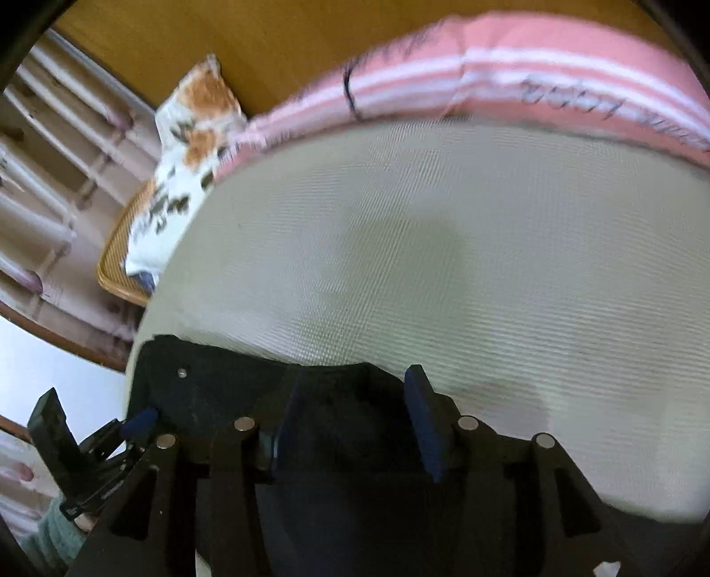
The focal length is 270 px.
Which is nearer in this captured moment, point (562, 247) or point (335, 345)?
point (562, 247)

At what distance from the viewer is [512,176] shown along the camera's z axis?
171 mm

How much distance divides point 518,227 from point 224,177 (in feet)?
1.80

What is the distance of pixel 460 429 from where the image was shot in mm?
71

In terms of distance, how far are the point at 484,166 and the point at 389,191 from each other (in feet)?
0.28

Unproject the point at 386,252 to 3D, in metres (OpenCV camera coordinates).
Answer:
(0.025, -0.037, 0.202)

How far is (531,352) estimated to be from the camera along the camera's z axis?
127mm

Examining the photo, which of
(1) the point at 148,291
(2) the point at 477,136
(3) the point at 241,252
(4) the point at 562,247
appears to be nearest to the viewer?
(4) the point at 562,247

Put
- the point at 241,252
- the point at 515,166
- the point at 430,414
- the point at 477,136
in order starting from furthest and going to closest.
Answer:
the point at 241,252
the point at 477,136
the point at 515,166
the point at 430,414

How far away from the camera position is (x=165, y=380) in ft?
0.78

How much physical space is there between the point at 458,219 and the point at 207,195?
1.769 ft

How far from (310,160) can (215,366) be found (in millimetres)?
268

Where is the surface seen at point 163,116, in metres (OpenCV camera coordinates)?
(-0.564, -0.550, 0.521)

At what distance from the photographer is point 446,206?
0.19 meters

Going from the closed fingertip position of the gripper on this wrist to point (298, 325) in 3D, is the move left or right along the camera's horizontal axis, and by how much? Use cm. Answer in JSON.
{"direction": "left", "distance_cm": 4.5}

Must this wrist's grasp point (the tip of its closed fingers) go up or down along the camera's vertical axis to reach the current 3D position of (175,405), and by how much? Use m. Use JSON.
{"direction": "down", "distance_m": 0.069}

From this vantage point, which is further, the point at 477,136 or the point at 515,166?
the point at 477,136

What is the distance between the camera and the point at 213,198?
47.4cm

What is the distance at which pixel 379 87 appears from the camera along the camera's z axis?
223mm

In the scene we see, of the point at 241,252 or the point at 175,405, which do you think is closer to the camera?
the point at 175,405

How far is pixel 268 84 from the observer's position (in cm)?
44.1

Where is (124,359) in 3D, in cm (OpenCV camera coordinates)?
(-88.4, 22.5, 76.6)

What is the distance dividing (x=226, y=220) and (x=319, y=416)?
0.35m

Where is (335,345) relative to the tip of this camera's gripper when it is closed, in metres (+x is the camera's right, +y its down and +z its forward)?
(-0.014, -0.005, 0.062)

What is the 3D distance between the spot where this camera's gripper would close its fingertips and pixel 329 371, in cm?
4.4

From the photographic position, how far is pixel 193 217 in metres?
0.50

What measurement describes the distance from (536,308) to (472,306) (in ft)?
0.13
